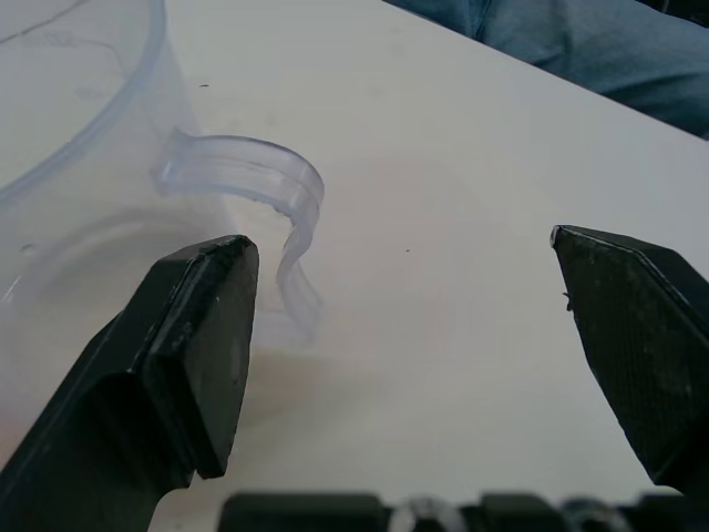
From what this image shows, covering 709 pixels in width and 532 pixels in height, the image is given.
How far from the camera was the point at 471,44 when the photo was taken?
0.860ft

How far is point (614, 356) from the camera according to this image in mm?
77

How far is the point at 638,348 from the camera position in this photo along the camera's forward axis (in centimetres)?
6.9

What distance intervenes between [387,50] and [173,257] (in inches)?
8.85

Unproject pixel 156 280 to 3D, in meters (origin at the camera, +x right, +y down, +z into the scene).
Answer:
(-0.031, 0.003, 0.069)

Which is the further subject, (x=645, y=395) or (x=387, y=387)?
(x=387, y=387)

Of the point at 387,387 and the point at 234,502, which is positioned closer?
the point at 234,502

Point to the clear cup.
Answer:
(79, 177)

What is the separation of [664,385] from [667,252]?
0.023 meters

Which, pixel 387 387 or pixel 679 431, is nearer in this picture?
pixel 679 431

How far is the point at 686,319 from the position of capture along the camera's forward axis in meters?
0.060

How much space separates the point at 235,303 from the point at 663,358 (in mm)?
69

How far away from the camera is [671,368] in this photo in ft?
0.204

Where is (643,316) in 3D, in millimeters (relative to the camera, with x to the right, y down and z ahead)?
(46, 8, 68)

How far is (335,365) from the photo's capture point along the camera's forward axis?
13.5 cm

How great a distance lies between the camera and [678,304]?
6.2cm

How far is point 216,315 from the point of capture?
0.068m
